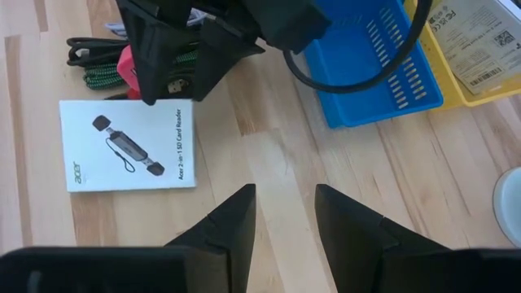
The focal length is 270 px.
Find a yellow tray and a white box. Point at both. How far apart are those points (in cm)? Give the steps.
Yellow tray: pixel (458, 97), depth ≈ 27.1 cm
White box: pixel (127, 137), depth ≈ 24.4 cm
Offset in the image plane ≈ 33.1 cm
Depth offset = 27.1 - 24.4 = 2.7 cm
Total distance = sqrt(offset in the image plane^2 + depth offset^2) = sqrt(33.1^2 + 2.7^2) = 33.2 cm
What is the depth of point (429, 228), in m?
0.289
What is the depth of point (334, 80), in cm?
31.8
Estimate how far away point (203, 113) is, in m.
0.292
